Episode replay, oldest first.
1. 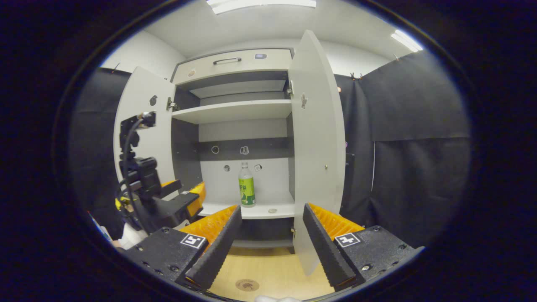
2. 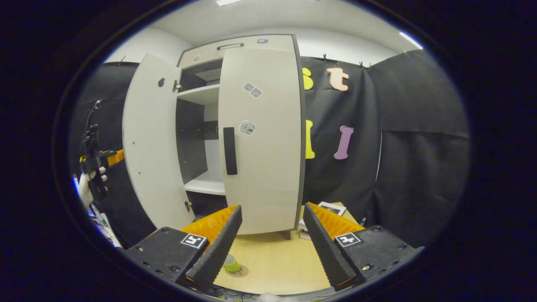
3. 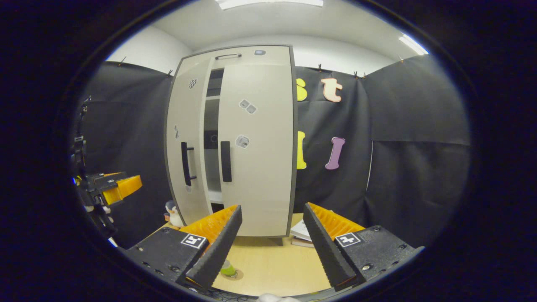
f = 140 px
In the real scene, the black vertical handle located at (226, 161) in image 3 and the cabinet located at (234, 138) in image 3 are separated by 9.1 centimeters, point to point.
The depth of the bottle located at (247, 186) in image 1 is 53.7 centimeters.
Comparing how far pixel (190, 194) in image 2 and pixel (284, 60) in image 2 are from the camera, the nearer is pixel (284, 60) in image 2.
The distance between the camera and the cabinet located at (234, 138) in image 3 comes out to 43.5 centimeters.
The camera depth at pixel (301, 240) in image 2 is 51.4 centimeters.
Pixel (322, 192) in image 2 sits 100.6 centimeters from the camera.
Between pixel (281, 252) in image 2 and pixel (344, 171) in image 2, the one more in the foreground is pixel (281, 252) in image 2.
